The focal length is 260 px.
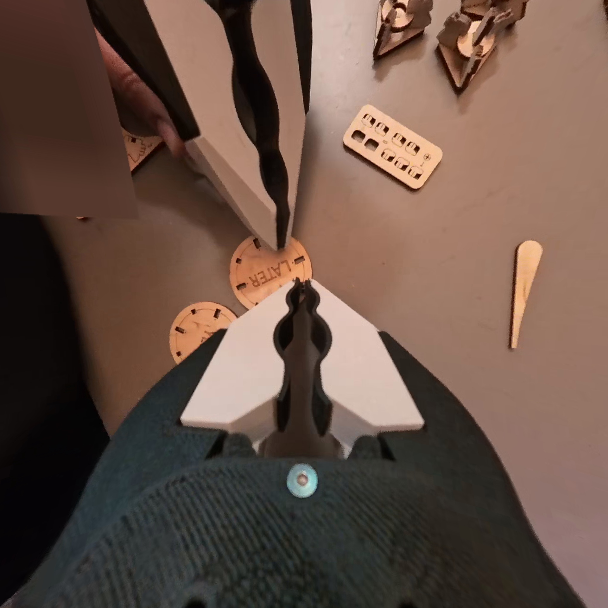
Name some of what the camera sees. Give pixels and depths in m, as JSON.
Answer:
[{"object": "rectangular wooden card", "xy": [393, 151], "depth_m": 0.146}, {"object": "grey table", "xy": [427, 246], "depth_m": 0.149}, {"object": "long wooden wedge", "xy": [524, 289], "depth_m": 0.141}]

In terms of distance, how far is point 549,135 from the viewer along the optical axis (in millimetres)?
138

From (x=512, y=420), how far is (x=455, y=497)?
141 millimetres

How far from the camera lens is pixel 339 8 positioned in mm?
147

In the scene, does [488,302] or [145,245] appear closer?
[488,302]

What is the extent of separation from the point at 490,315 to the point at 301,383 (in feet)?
0.389

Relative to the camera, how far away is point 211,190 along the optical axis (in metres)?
0.163

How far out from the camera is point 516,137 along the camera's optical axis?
0.140m

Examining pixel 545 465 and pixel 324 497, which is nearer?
pixel 324 497

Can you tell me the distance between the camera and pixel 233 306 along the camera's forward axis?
0.544 feet

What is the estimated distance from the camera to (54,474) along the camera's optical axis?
16.9 cm

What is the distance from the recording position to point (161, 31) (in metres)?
0.080

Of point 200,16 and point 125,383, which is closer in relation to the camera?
point 200,16

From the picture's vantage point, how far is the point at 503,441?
0.150 metres

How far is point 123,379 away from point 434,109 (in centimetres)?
26.0

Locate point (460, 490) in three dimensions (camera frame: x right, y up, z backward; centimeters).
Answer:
(3.2, -3.8, -5.2)

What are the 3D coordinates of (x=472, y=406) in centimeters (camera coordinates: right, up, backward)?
(10.0, -6.1, -15.1)

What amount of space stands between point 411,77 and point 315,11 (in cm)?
6.9
